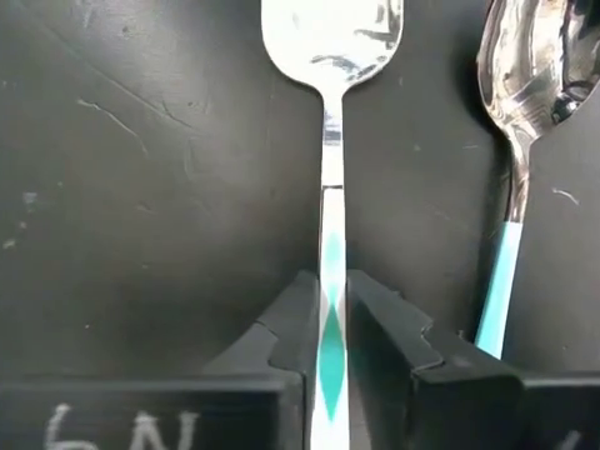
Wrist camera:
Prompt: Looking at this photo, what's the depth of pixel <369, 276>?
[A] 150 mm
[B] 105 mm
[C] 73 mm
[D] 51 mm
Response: B

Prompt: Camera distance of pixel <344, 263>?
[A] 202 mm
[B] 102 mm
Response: B

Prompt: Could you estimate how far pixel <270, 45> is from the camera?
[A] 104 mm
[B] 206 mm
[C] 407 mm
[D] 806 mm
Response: A

